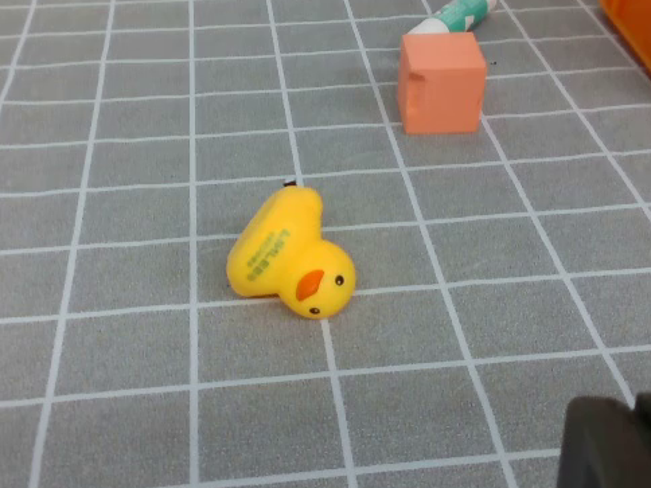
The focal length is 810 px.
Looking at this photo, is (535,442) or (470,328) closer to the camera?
(535,442)

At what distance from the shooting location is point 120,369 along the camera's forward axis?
0.962ft

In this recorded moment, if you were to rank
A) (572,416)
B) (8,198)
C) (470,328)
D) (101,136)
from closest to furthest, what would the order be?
(572,416)
(470,328)
(8,198)
(101,136)

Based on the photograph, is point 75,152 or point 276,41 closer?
point 75,152

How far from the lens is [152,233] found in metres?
0.35

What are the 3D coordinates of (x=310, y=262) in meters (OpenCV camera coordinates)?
(-0.006, 0.007, 0.300)

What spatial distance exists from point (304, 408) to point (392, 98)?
217 mm

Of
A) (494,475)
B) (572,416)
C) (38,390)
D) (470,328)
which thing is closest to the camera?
(572,416)

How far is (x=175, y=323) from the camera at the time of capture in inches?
12.27

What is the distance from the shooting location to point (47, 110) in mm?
430

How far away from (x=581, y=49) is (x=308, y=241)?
0.886ft

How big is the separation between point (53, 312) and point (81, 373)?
0.04 metres

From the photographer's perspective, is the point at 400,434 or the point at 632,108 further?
the point at 632,108

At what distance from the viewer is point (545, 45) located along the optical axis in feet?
1.61

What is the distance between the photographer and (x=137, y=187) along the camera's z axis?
379 millimetres

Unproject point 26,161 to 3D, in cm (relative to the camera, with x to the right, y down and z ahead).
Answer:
(-14.5, -4.0, 39.4)

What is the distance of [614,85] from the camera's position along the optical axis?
45.6 cm

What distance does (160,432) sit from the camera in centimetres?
27.2

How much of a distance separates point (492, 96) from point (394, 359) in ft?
0.67

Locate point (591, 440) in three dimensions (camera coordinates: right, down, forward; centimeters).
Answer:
(3.2, 2.4, 9.8)

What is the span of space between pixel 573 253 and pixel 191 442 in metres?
0.18

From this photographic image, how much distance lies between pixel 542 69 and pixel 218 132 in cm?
19.1

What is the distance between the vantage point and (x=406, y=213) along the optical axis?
0.37 meters
